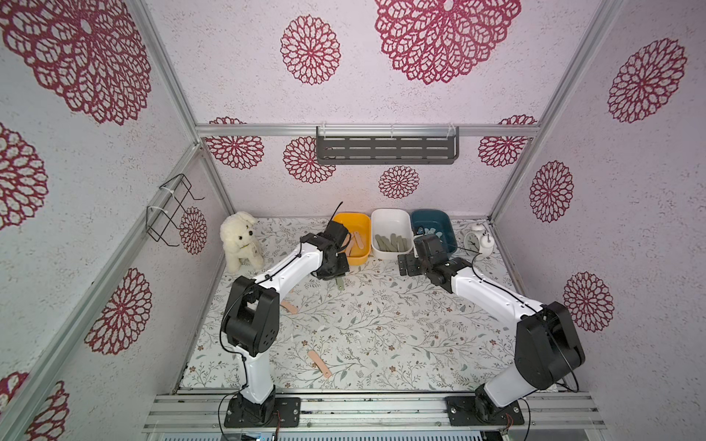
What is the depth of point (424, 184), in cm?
115.9
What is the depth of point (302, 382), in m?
0.811
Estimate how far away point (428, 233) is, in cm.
72.7
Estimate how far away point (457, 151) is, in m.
0.921
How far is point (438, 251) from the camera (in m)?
0.693
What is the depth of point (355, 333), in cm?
90.5
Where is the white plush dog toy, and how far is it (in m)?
(241, 247), 0.963 m
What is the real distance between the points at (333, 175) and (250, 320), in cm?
74.1
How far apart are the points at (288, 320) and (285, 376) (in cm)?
17.8
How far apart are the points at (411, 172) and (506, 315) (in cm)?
73.8
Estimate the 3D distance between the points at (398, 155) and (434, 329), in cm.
60.4
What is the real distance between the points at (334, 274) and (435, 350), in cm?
40.2
